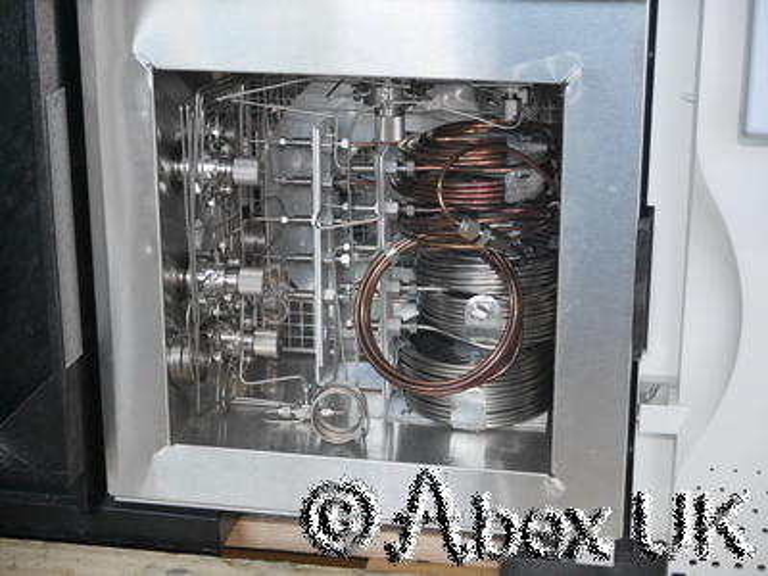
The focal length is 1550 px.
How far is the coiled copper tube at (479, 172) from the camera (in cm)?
112.3
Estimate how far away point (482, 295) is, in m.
1.11
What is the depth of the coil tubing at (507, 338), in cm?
108.0
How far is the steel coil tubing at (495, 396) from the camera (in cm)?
116.7
